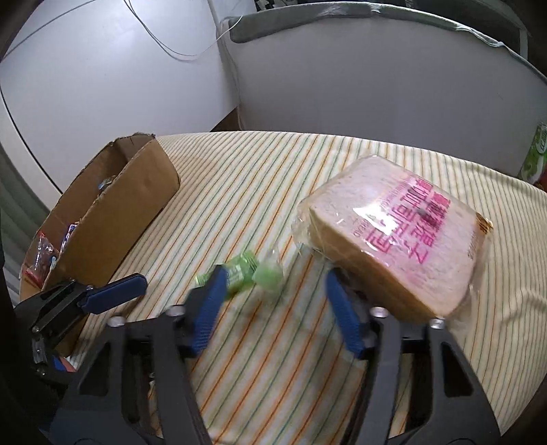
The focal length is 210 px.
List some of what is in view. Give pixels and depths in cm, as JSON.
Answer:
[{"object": "bagged bread", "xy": [392, 239], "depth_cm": 9.4}, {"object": "striped tablecloth", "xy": [273, 376], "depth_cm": 9.1}]

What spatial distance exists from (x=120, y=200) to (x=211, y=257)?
0.095 meters

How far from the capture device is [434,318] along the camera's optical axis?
6.2cm

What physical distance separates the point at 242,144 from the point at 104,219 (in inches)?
6.60

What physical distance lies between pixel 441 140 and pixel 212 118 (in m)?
0.729

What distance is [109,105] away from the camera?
0.929 feet

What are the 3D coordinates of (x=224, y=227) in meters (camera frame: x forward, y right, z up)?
(0.163, -0.039, -0.009)

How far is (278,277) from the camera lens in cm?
11.8

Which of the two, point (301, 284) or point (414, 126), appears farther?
point (414, 126)

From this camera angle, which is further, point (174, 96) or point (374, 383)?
point (174, 96)

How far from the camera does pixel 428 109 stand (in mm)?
429

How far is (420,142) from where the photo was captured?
524 mm

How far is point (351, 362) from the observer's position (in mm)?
88

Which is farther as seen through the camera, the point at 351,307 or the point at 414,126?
the point at 414,126

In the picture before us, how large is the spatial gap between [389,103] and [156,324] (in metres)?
0.671

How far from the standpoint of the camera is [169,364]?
4.7 cm

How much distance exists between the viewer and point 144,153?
0.506ft

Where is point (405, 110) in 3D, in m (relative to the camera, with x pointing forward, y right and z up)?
(0.471, 0.382, 0.309)
